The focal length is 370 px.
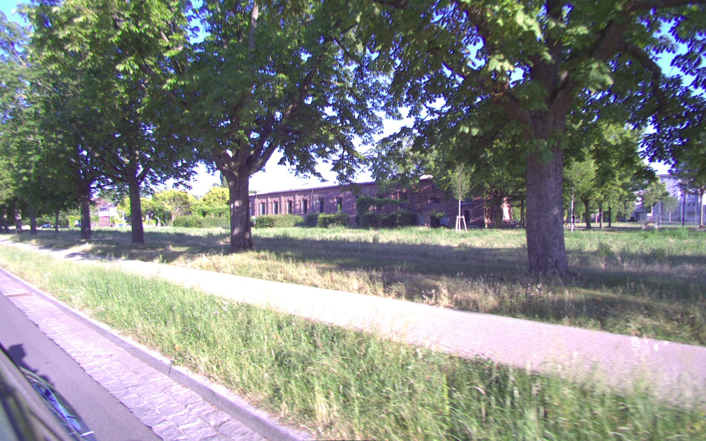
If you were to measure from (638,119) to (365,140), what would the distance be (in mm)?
9625

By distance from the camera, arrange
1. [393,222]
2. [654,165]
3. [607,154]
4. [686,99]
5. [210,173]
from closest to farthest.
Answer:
1. [686,99]
2. [654,165]
3. [607,154]
4. [210,173]
5. [393,222]

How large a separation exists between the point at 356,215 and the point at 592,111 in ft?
142

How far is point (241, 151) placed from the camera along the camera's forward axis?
42.5 ft

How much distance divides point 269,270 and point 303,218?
1850 inches

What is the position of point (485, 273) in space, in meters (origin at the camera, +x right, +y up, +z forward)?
(2.55, -0.97, 6.77)

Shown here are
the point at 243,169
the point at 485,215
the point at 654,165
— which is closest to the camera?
the point at 654,165

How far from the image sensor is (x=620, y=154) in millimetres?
8905

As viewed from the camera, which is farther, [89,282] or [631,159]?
[631,159]

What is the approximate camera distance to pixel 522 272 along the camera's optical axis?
21.8 ft

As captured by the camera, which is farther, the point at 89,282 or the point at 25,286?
the point at 25,286

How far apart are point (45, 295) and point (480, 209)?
147ft

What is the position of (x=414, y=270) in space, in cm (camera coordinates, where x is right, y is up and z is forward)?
(138, -102, 750)

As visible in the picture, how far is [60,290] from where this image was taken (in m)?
7.37

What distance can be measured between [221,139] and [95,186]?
2109cm

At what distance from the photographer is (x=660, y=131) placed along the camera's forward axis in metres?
8.19

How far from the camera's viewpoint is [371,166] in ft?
49.8

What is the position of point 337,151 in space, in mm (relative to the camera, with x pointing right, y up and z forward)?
(-481, 3253, 18195)

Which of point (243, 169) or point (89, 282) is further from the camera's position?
point (243, 169)

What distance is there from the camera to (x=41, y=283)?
826 centimetres

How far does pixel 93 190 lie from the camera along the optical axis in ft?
102

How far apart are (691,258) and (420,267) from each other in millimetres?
7464

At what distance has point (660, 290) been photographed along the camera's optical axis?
4.94 meters
